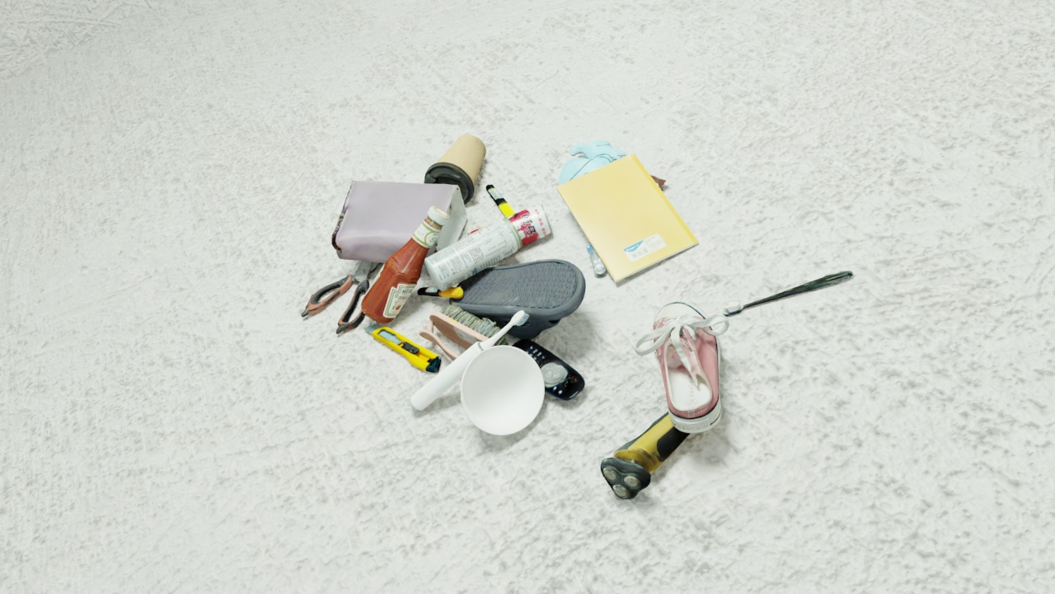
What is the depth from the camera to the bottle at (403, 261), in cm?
119.0
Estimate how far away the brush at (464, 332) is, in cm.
112.0
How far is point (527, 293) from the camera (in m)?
1.09
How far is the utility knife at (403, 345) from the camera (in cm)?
117.6
